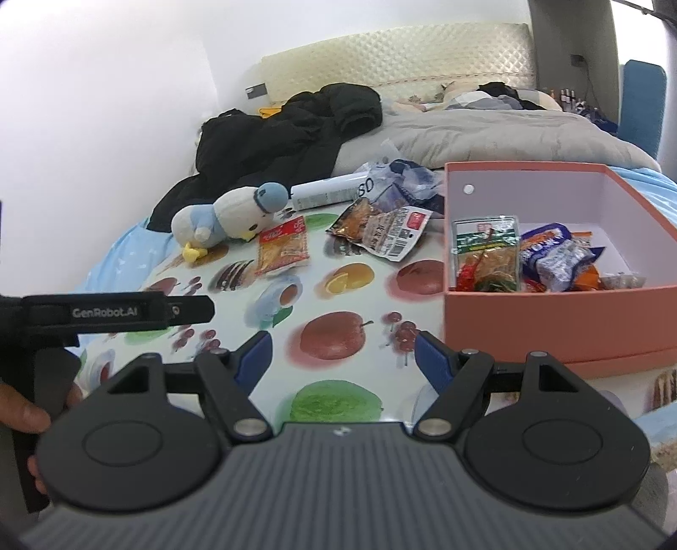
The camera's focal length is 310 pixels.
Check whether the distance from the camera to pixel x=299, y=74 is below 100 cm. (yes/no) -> no
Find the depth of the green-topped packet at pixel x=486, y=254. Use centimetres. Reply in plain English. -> Its depth is about 39.3 cm.
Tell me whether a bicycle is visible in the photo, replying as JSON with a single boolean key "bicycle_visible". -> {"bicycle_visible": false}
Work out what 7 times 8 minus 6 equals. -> 50
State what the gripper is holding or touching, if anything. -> Nothing
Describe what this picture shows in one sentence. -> A black hand-held gripper faces a table with a fruit-patterned cover, holding snack packets, a plush toy and a pink box of packets, with a bed behind it.
